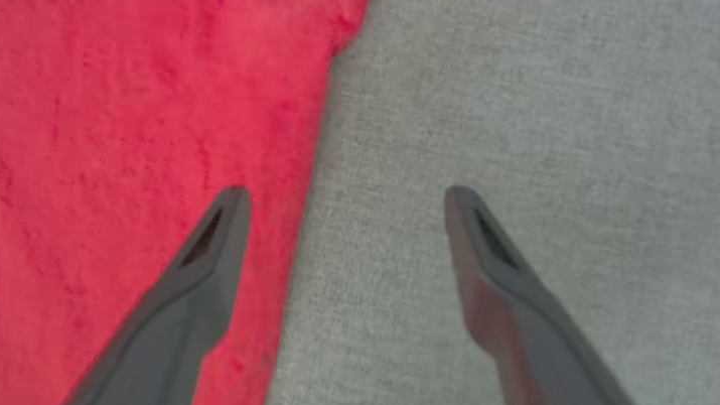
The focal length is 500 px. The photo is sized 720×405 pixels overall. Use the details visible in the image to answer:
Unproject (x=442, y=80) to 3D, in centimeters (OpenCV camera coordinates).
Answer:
(2.7, -4.1, 16.2)

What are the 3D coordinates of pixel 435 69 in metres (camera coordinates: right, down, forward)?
(0.025, -0.045, 0.162)

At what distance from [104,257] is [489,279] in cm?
12.8

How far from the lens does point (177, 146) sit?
0.518ft

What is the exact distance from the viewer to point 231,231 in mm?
94

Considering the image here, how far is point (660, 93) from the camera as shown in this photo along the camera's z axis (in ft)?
0.55

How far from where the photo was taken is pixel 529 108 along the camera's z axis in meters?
0.17

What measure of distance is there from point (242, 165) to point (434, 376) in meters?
0.10

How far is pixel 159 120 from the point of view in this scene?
15.7cm

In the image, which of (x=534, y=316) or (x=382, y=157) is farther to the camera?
(x=382, y=157)

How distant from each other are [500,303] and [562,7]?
0.409 ft

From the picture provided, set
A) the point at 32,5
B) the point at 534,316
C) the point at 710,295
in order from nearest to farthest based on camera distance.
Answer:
1. the point at 534,316
2. the point at 32,5
3. the point at 710,295

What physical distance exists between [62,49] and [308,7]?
0.271ft

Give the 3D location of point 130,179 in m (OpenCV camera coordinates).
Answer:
(-0.075, -0.007, 0.155)

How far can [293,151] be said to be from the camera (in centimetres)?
16.0

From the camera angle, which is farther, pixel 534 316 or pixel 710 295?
pixel 710 295

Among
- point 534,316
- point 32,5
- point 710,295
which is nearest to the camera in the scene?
point 534,316

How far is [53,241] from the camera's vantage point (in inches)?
6.09

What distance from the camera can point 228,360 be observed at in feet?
0.55

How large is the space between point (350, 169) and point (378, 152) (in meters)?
0.01

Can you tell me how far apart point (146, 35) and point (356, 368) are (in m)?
0.13

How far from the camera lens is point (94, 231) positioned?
15.5 cm
